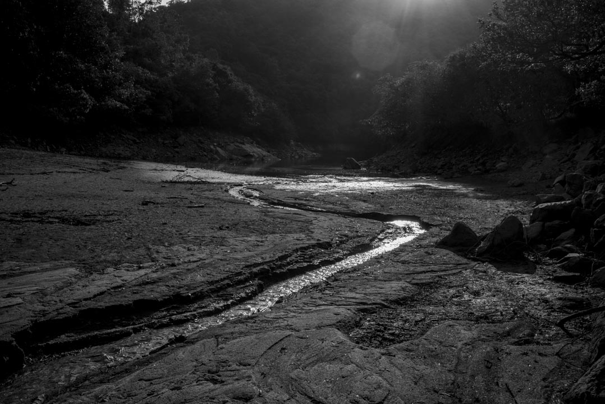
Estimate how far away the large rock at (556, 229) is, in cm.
493.4
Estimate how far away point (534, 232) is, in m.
4.973
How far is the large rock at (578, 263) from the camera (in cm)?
398.6
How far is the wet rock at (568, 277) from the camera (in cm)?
380.1
